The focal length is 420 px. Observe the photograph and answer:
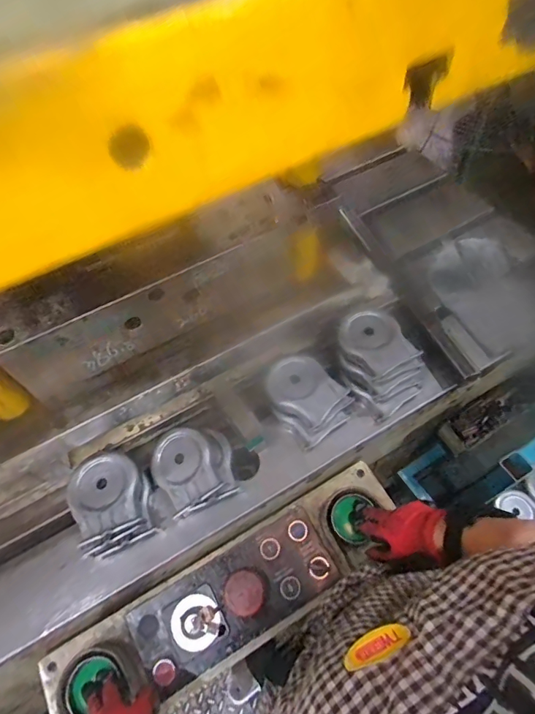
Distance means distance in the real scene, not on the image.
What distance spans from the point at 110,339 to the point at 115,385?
3.02 inches

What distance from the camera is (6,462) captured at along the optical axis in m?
0.549

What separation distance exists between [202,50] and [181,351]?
0.433 m

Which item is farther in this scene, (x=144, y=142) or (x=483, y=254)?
(x=483, y=254)

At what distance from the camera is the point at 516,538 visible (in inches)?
17.49

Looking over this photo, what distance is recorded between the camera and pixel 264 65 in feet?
0.768

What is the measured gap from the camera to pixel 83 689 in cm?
54.5

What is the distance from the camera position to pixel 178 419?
0.682 m

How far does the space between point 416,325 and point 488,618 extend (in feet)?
1.853

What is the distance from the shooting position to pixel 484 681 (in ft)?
0.752

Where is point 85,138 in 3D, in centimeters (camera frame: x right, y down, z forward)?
(-9.2, -11.1, 21.4)

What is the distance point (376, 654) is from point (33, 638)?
509 mm

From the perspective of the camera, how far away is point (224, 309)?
0.616 metres

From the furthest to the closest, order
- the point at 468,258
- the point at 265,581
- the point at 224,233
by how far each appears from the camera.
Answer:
1. the point at 468,258
2. the point at 265,581
3. the point at 224,233

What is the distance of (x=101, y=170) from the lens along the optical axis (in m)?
0.228

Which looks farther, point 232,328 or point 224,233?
point 232,328

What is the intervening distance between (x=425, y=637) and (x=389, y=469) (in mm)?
835

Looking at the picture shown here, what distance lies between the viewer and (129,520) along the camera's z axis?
1.876 ft

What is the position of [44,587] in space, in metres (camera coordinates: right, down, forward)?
(-0.313, 0.322, 0.591)

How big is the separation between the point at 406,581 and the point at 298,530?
0.267 m

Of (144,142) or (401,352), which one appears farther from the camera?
(401,352)

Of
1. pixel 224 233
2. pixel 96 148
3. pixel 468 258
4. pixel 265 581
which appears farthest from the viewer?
pixel 468 258

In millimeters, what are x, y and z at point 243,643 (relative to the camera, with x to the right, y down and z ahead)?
(-33, 394, 581)
